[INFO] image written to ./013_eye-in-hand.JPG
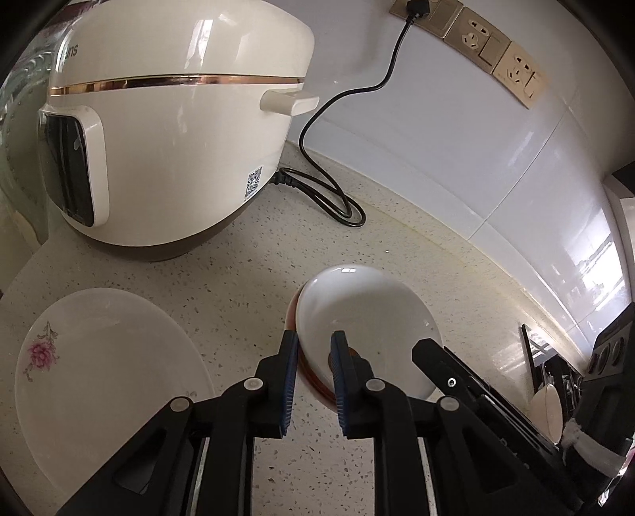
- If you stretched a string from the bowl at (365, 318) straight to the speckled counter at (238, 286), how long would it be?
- Approximately 11.1 centimetres.
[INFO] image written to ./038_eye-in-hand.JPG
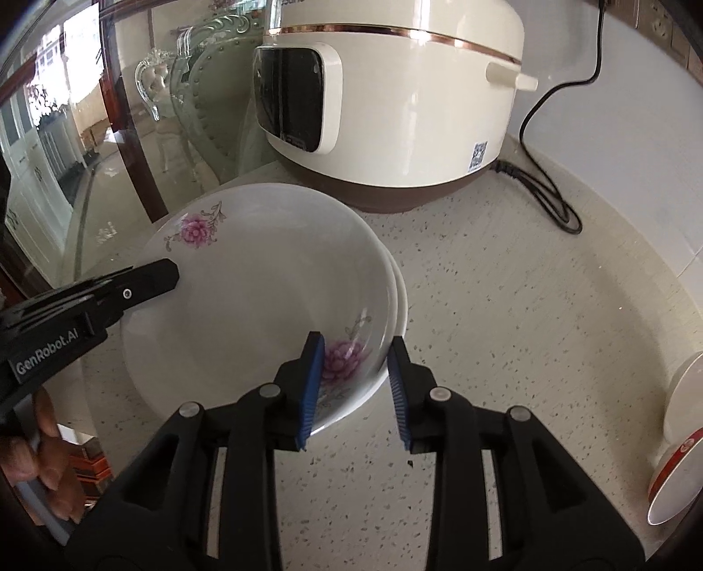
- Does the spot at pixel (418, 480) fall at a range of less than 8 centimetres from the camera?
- No
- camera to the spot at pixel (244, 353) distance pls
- Its depth is about 15.0 centimetres.
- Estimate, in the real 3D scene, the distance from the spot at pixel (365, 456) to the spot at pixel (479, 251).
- Around 18.1 centimetres.
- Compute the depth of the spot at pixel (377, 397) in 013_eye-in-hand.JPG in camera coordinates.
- It's roughly 7.0 centimetres from the lens.
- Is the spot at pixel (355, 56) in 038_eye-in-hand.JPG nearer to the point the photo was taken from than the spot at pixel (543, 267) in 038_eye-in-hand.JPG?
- Yes
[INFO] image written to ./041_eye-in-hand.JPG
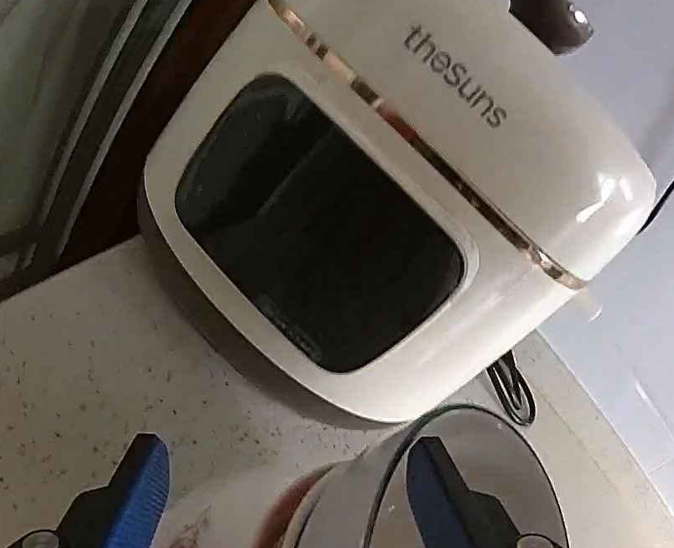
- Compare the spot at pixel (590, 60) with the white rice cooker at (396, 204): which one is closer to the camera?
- The white rice cooker at (396, 204) is nearer.
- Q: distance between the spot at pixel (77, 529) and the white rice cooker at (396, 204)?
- Estimated: 14.5 centimetres.
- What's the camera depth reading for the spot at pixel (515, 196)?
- The spot at pixel (515, 196) sits about 17.4 centimetres away.
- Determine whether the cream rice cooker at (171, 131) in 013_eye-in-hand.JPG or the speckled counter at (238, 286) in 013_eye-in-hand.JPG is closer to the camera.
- The cream rice cooker.
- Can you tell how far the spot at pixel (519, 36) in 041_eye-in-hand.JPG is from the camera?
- The spot at pixel (519, 36) in 041_eye-in-hand.JPG sits about 15.3 centimetres away.
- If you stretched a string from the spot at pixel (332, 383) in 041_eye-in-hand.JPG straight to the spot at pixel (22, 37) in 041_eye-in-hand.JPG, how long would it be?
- Just about 41.6 centimetres.
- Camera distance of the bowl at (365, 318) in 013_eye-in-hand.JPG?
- Close to 15.9 centimetres.
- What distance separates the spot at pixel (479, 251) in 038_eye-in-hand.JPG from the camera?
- The camera is 21.4 centimetres from the spot at pixel (479, 251) in 038_eye-in-hand.JPG.
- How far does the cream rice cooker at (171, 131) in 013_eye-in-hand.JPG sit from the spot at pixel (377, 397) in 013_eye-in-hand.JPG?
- About 16.0 centimetres apart.
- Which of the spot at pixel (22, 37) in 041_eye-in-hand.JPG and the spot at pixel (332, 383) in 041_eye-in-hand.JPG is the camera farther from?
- The spot at pixel (22, 37) in 041_eye-in-hand.JPG is further away.
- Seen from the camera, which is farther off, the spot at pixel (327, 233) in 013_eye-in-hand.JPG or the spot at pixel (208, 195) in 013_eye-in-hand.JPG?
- It's the spot at pixel (327, 233) in 013_eye-in-hand.JPG.
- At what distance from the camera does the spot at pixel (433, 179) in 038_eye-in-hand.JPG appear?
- Roughly 19.5 centimetres from the viewpoint.
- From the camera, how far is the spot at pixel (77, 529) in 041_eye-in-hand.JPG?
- 7.1 centimetres, roughly.
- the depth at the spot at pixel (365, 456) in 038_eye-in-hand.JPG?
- 12.1 centimetres, roughly.
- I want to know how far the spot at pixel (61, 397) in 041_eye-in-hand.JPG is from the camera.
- About 18.5 centimetres.
